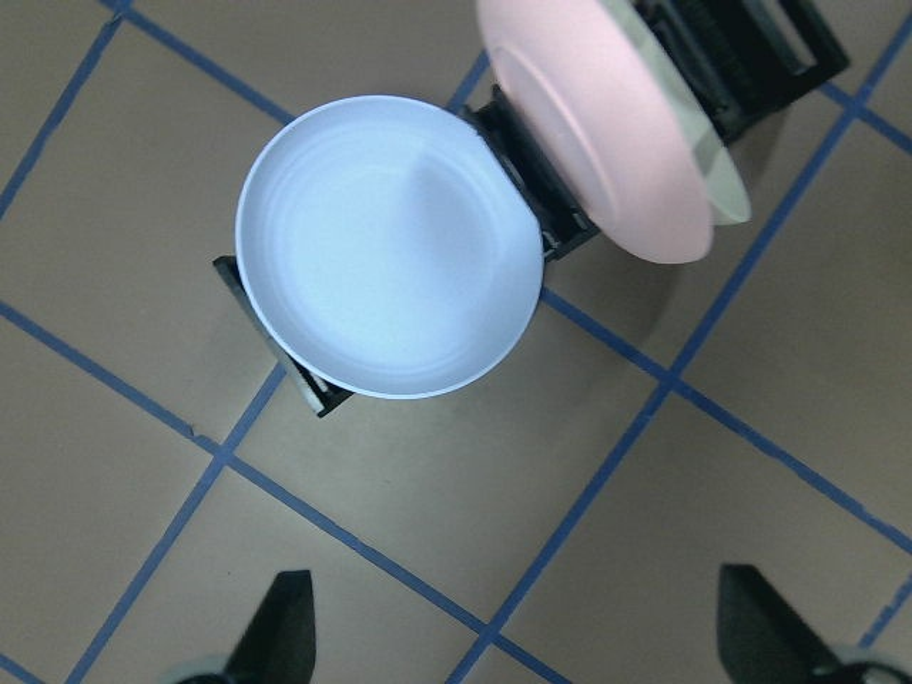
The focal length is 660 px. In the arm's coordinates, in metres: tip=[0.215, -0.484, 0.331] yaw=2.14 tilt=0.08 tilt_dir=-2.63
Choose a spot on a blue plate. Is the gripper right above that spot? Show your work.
Blue plate: pixel (386, 242)
Spot straight below the gripper: (478, 408)
Error right in the image ~ -0.061 m
Error up in the image ~ 0.120 m
Image right, in the arm's axes = (cos(yaw), sin(yaw)) = (cos(2.14), sin(2.14)) = (-0.539, 0.842)
Image up, in the arm's axes = (-sin(yaw), cos(yaw)) = (-0.842, -0.539)
Move = error right * image right + error up * image up = -0.061 * (-0.539, 0.842) + 0.120 * (-0.842, -0.539) = (-0.068, -0.116) m
Target = tip + move = (0.215, -0.484) + (-0.068, -0.116) = (0.147, -0.600) m
Distance to move = sqrt((-0.068)**2 + (-0.116)**2) = 0.134 m
Lined up (within 0.02 m)? 0.134 >= 0.02, so no
